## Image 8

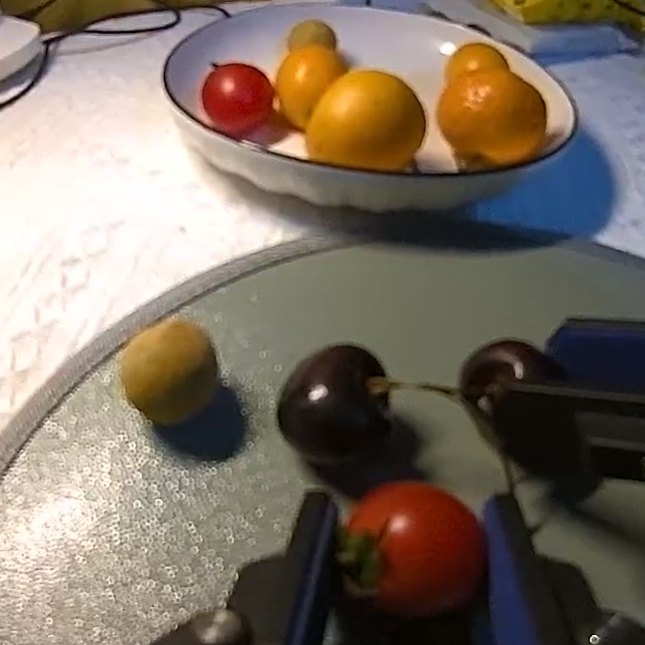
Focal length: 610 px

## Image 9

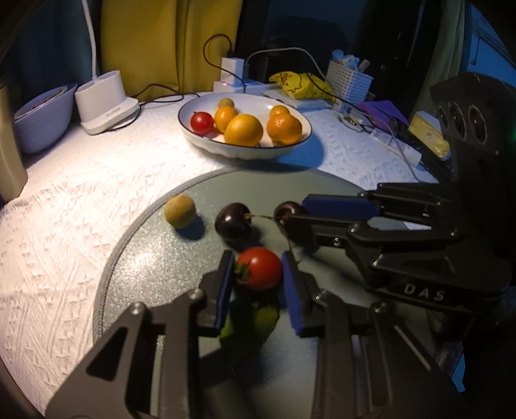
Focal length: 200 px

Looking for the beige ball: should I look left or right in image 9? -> Left.
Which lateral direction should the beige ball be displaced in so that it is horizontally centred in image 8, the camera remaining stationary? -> Right.
